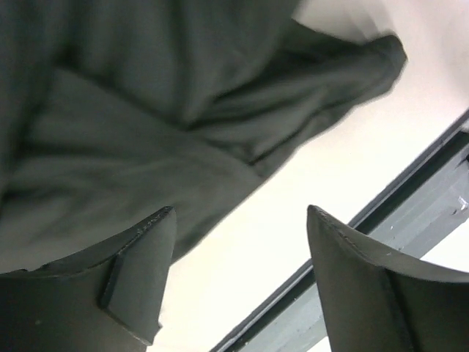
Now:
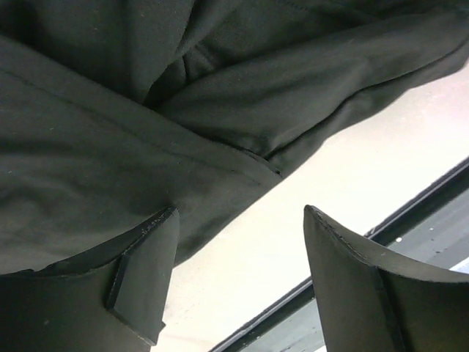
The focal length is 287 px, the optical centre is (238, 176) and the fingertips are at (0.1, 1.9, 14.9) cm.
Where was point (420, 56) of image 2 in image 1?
[360, 83]
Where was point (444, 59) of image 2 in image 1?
[375, 85]
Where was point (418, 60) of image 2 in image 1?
[359, 86]
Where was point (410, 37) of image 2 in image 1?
[352, 70]
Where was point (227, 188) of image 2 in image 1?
[221, 188]
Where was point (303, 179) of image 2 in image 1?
[281, 181]
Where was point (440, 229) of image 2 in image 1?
[399, 228]
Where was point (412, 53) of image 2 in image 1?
[355, 81]
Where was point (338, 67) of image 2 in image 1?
[306, 92]
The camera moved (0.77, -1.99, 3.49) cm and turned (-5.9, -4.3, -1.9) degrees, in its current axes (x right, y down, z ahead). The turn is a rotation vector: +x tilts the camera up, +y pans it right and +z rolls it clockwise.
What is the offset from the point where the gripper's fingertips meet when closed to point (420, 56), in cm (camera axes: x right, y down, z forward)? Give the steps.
Match in image 1: (360, 83)
Lens distortion: small
Corrected for the turn = (360, 83) rotated by (5.9, 4.3, 1.9) degrees = (396, 50)
Parallax in x = 396 − 420 = -24 px
Pixels from centre = 396 − 238 = 158 px
Depth = (focal length × move right − pixels from centre × move ahead) / parallax = (287 × 0.77 − 158 × 3.49) / (-24) = (220.99 − 551.42) / (-24) = -330.43 / (-24) = 13.8 cm
Right of the camera ≈ 8.9 cm
Down from the camera ≈ -5.8 cm
Offset = (right, down, depth) − fingertips = (8.9, -5.8, 13.8) − (0.1, 1.9, 14.9) = (8.8, -7.7, -1.1) cm
If I closed now, would that point be between the fingertips? no
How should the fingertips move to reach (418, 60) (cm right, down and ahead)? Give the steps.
Match in image 1: (359, 86)
Lens distortion: small
Corrected for the turn = (359, 86) rotated by (5.9, 4.3, 1.9) degrees = (394, 53)
Parallax in x = 394 − 418 = -24 px
Pixels from centre = 394 − 238 = 156 px
Depth = (focal length × move right − pixels from centre × move ahead) / parallax = (287 × 0.77 − 156 × 3.49) / (-24) = (220.99 − 544.44) / (-24) = -323.45 / (-24) = 13.5 cm
Right of the camera = (x − centre x) × depth / focal length = (418 − 238) × 13.5 / 287 = 8.5 cm
Down from the camera = (y − centre y) × depth / focal length = (60 − 176) × 13.5 / 287 = -5.5 cm
Offset = (right, down, depth) − fingertips = (8.5, -5.5, 13.5) − (0.1, 1.9, 14.9) = (8.4, -7.4, -1.4) cm
If I closed now, would that point be between the fingertips? no
